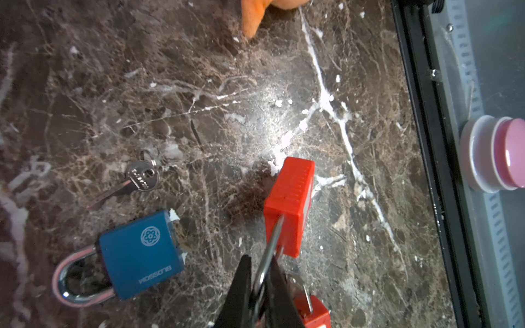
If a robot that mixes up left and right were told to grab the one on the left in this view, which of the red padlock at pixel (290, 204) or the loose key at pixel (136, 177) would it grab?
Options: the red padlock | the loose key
the red padlock
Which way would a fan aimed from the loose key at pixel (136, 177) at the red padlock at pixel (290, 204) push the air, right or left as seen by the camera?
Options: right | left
right
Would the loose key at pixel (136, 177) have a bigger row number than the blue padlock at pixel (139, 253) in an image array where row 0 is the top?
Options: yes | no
no
